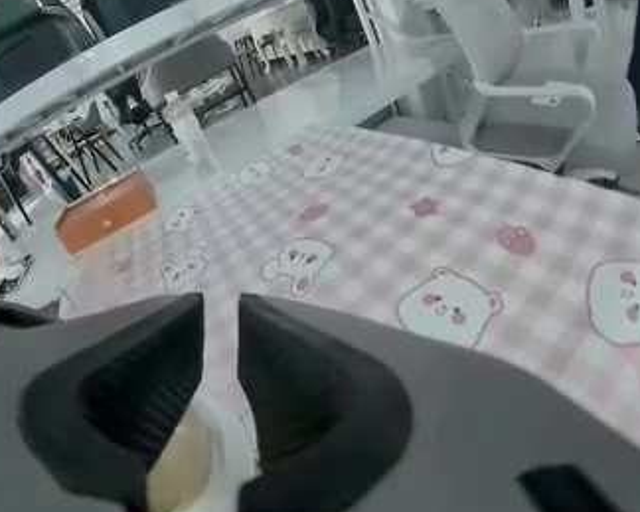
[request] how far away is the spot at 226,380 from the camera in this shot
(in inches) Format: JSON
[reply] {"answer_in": 11.6}
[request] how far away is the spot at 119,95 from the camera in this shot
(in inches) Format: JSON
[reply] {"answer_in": 98.1}
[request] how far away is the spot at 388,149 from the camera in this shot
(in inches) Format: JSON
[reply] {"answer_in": 19.4}
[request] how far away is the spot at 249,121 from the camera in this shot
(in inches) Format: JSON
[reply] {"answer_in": 36.7}
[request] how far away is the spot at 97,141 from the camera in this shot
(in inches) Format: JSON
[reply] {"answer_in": 103.9}
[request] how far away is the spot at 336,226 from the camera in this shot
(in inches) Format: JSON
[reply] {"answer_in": 16.1}
